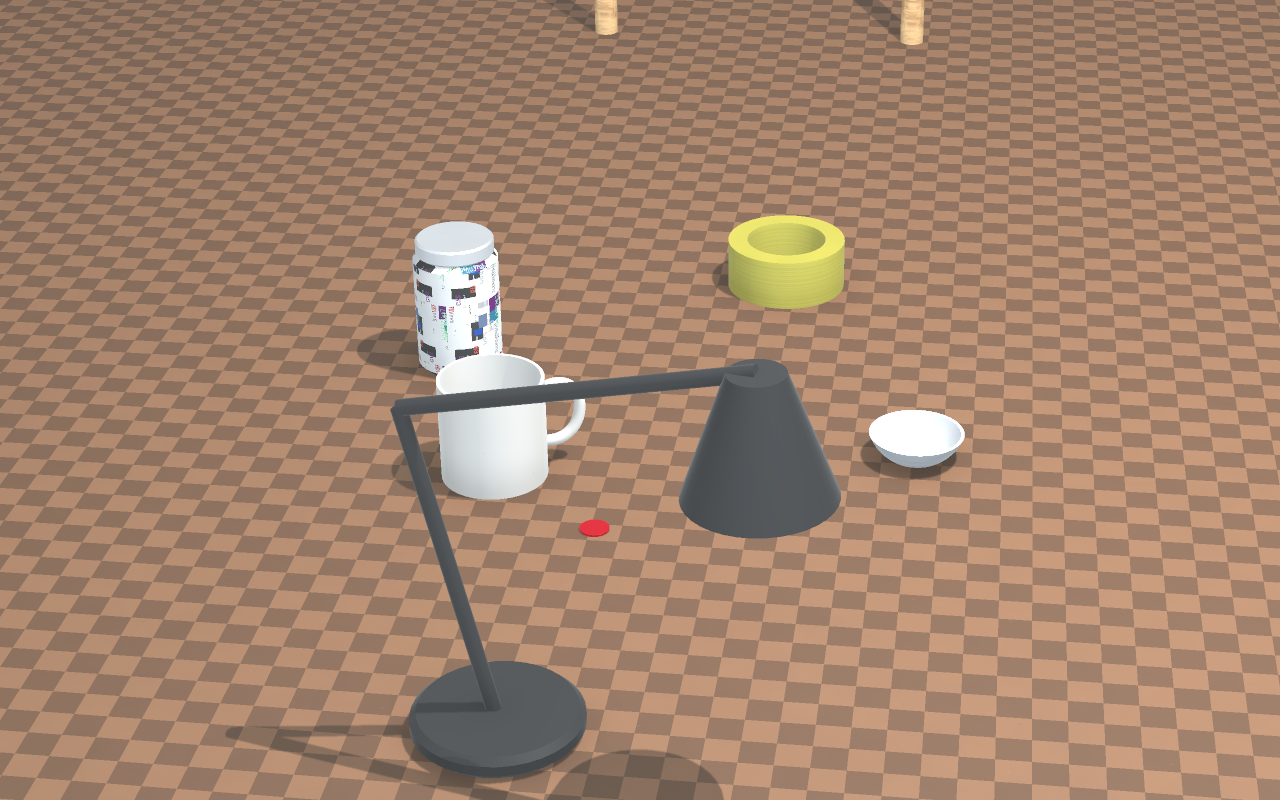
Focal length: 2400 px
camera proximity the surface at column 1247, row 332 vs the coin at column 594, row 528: The coin at column 594, row 528.
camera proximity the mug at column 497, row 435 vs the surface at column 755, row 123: The mug at column 497, row 435.
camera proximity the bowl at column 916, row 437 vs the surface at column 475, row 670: The surface at column 475, row 670.
